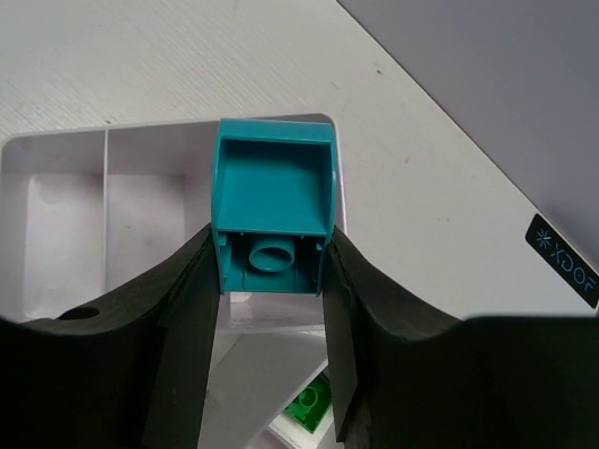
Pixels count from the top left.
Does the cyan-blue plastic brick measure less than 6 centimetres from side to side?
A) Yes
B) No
A)
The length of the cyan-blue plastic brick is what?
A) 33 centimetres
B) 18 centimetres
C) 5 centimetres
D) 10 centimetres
C)
